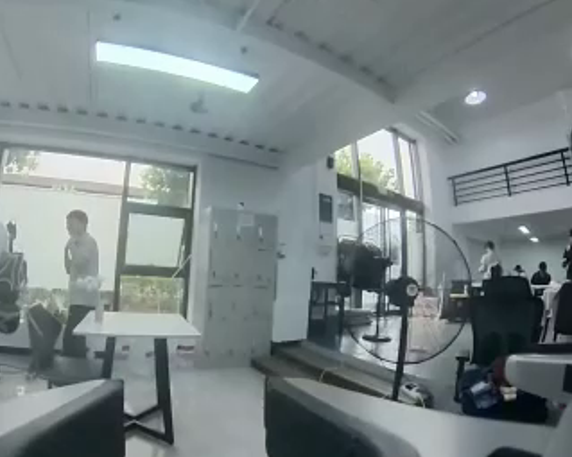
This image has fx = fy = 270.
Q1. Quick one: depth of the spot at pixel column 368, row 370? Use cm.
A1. Approximately 278.0 cm

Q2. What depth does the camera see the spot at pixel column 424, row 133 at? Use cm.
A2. Approximately 786.9 cm

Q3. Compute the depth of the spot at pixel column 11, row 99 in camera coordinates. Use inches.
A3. Approximately 76.7 in

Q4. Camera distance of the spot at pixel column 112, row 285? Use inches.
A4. Approximately 119.6 in

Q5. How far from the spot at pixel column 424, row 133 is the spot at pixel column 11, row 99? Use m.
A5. Approximately 9.320 m

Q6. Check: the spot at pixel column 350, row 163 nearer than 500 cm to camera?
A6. No

